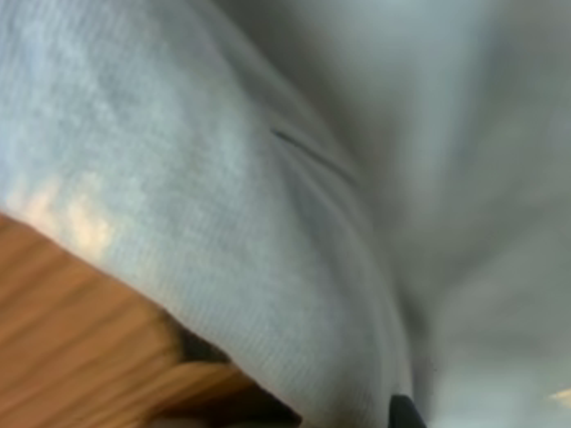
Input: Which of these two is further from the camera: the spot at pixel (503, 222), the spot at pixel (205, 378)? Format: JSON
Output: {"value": "spot at pixel (205, 378)"}
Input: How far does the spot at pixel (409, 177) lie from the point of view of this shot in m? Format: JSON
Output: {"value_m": 0.140}
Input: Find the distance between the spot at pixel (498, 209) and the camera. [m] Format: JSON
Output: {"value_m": 0.135}
